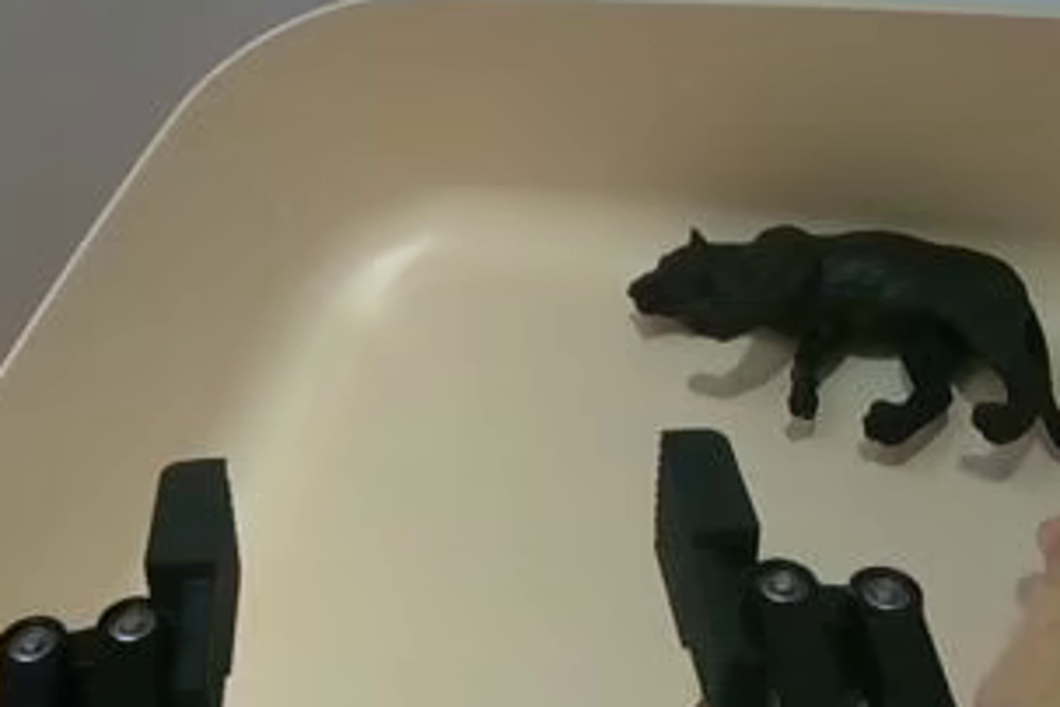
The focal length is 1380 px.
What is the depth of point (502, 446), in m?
0.34
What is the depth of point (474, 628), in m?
0.31
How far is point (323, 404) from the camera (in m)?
0.36
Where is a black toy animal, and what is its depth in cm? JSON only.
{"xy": [869, 292], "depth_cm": 30.9}
